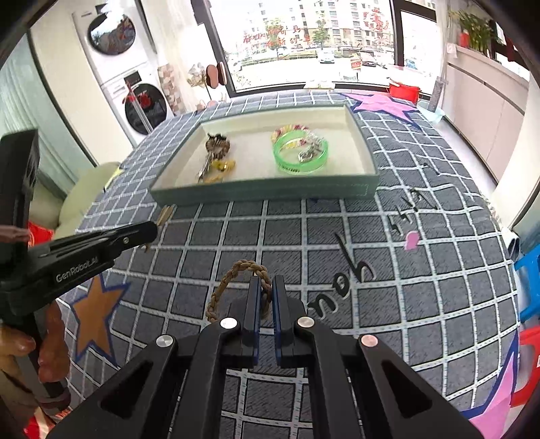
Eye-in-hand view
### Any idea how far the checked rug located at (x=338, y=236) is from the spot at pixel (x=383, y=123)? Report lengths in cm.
28.7

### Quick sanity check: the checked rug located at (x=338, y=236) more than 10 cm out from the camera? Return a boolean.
true

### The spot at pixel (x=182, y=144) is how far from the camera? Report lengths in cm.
32.9

